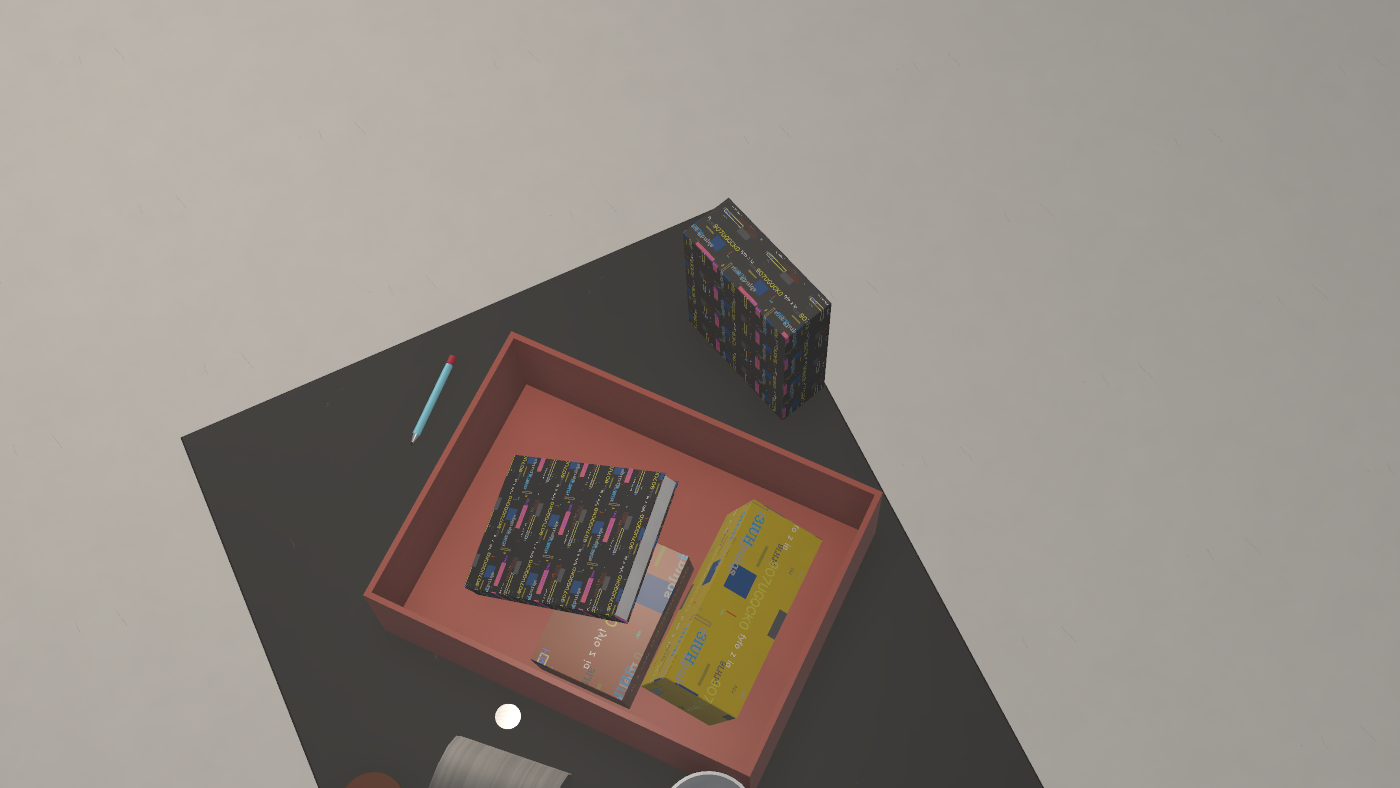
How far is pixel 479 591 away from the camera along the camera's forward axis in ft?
6.23

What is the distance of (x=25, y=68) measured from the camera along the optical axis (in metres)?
3.30

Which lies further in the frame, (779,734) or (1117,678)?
(1117,678)

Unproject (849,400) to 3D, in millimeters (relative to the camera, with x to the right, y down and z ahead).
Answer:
(232, 10, 3029)

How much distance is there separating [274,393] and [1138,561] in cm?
135.4

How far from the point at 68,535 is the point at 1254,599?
70.44 inches

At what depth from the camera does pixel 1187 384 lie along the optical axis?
9.926ft

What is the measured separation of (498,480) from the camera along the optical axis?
2.00 metres

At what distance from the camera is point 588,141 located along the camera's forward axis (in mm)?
3218

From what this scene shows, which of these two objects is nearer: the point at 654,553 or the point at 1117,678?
the point at 654,553

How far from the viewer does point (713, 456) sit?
1.97m

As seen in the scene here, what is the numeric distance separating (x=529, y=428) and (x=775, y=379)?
10.55 inches

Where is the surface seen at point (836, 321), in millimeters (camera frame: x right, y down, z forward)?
(216, -115, 3081)

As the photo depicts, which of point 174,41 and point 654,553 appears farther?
point 174,41

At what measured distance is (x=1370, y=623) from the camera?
9.423 feet

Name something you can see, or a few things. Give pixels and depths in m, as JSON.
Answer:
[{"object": "book", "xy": [572, 536], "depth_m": 1.844}]

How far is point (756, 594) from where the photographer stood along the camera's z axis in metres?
1.79

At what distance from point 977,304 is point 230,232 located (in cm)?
121.1
